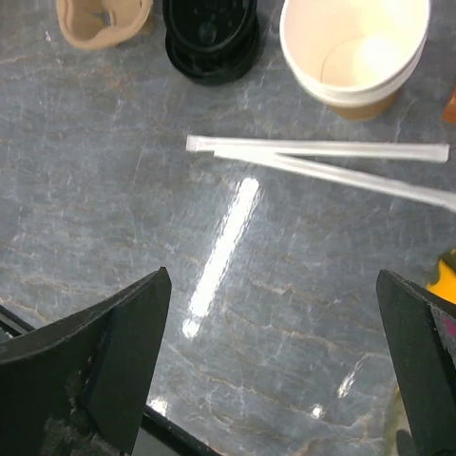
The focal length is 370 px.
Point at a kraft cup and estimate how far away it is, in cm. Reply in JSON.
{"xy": [351, 61], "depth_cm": 30.0}
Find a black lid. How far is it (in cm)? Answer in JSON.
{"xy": [204, 28], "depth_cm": 34.0}
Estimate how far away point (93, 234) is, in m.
0.410
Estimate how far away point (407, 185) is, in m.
0.322
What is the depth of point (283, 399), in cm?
35.5
